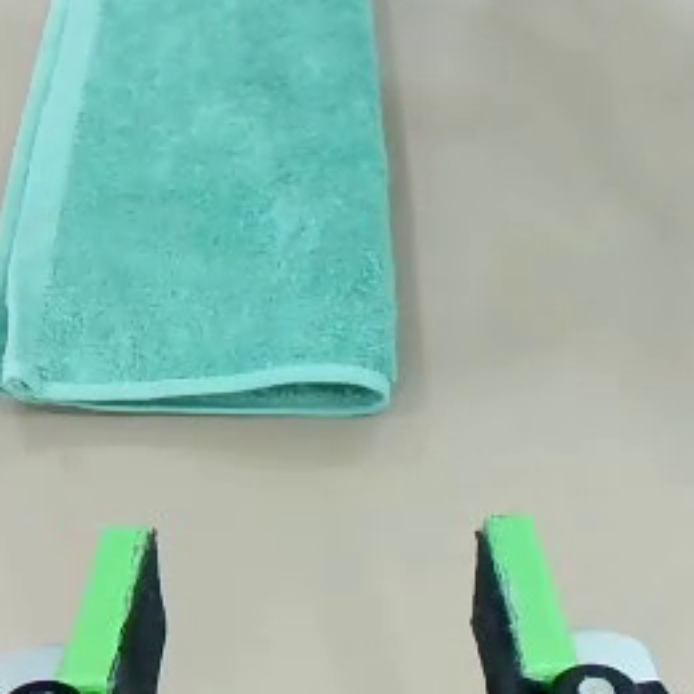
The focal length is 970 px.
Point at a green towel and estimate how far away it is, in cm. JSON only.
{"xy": [193, 244], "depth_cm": 41.7}
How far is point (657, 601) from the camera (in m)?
0.34
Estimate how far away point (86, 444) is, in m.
0.37
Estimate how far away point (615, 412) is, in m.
0.39
